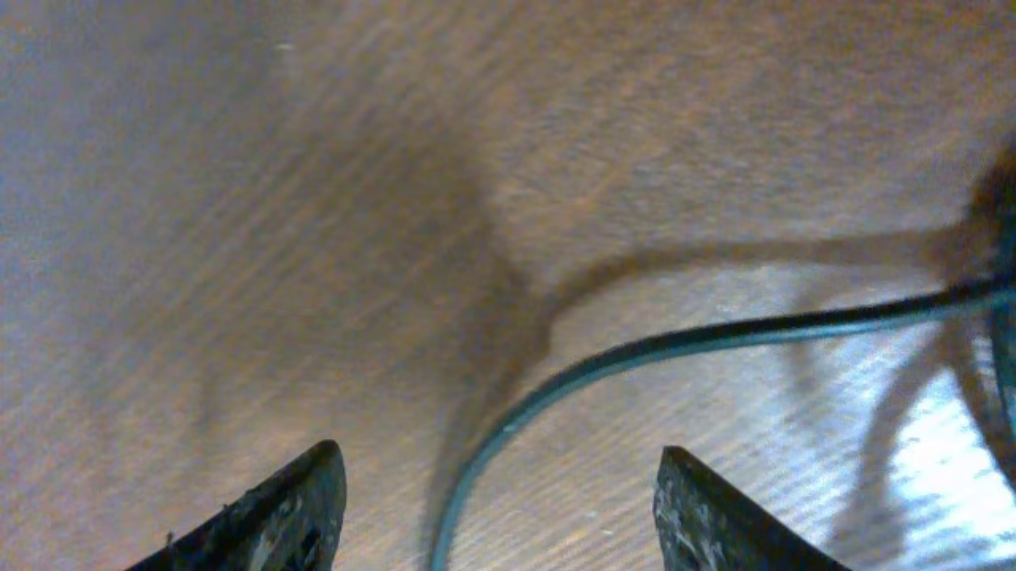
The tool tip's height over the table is 4.8 cm.
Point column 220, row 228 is 0.0 cm above the table.
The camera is 13.5 cm above the table.
